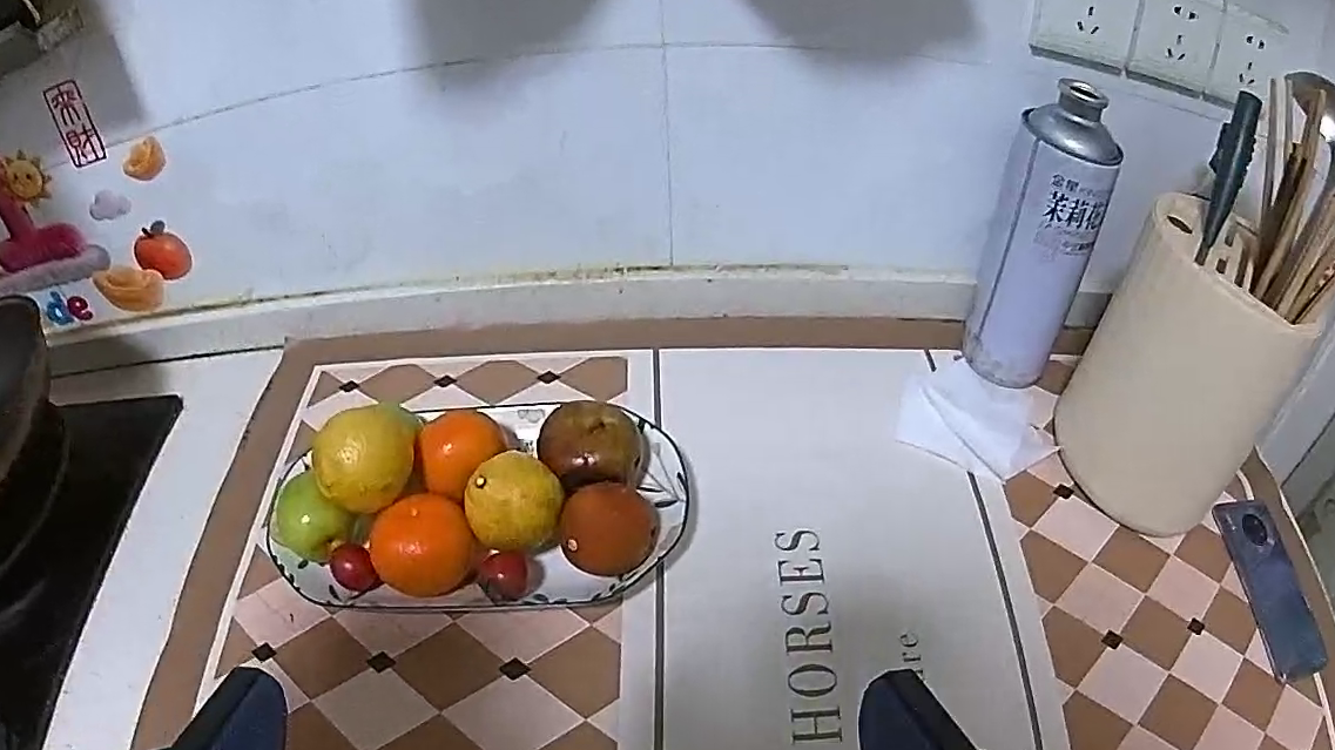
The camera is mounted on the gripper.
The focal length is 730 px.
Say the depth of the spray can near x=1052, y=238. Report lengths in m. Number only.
0.40
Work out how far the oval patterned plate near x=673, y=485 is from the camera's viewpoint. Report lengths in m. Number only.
0.45
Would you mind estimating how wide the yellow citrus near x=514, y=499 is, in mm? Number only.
55
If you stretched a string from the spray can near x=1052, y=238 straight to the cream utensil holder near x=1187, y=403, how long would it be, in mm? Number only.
147
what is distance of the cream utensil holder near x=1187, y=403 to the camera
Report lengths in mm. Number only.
328
